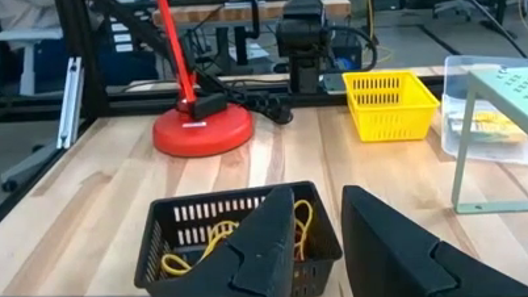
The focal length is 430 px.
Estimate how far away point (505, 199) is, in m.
0.47
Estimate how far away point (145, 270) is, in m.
0.33
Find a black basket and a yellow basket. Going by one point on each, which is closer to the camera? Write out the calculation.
Black basket: at (183, 217), depth ≈ 40.5 cm
Yellow basket: at (401, 95), depth ≈ 69.2 cm
Depths: 40.5 < 69.2
Answer: black basket
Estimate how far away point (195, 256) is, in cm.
40.4
